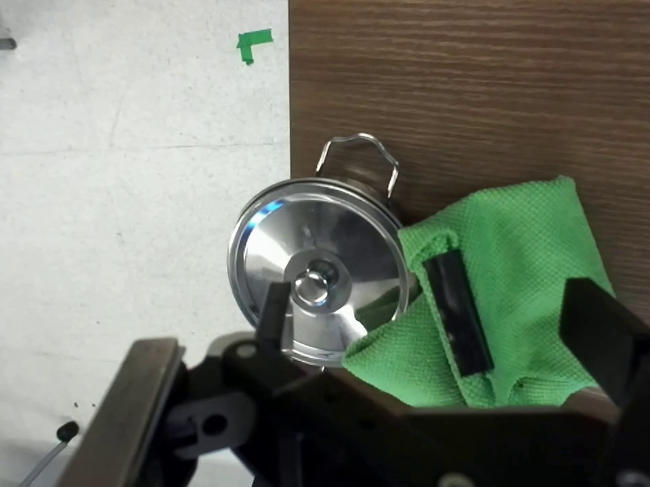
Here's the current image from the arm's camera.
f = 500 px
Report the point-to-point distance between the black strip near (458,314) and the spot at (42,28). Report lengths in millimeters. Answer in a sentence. The vector from the black strip near (458,314) to the spot at (42,28) has a length of 1254mm.
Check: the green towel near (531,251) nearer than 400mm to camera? yes
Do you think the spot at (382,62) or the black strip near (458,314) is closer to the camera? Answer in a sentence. Of the spot at (382,62) and the black strip near (458,314), the lower depth value goes to the black strip near (458,314).
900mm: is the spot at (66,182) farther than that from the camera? yes
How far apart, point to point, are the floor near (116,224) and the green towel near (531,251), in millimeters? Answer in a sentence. Taking depth into account, the floor near (116,224) and the green towel near (531,251) are 1228mm apart.
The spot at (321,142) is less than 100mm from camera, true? no
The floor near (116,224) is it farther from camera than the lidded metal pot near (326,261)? yes
